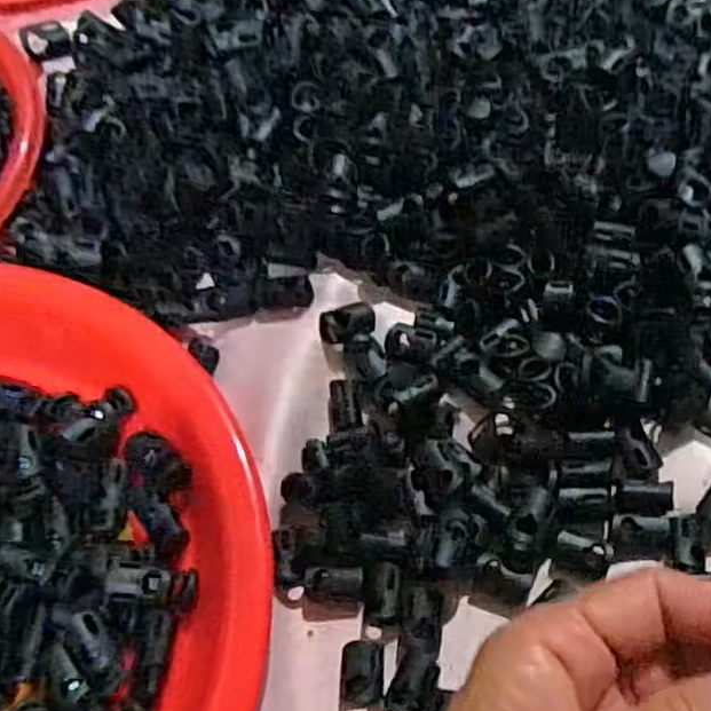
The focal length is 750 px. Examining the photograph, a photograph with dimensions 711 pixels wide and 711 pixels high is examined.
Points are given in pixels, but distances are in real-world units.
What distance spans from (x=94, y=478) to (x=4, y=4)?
227 millimetres

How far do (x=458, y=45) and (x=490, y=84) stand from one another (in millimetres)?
23

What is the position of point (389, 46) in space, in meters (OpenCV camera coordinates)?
(0.018, -0.121, 0.321)

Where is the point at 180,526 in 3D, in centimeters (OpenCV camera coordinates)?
(-5.8, 6.1, 27.1)

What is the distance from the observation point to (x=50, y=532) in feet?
0.892

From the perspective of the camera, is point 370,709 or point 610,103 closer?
point 370,709

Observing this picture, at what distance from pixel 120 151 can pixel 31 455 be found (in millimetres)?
127

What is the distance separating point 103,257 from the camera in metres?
0.316

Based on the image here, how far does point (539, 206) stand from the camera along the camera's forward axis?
0.948ft

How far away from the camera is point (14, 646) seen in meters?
0.255

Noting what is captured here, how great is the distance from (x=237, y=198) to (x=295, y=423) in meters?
0.092

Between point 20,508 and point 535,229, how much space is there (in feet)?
0.681

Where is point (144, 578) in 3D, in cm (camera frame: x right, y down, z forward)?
(-6.7, 7.6, 25.7)

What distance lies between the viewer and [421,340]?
0.927 ft

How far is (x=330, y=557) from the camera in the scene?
255 mm

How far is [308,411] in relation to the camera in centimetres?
28.6

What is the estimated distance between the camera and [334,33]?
319 millimetres

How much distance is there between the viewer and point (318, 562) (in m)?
0.255

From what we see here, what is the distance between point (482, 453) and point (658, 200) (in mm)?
116
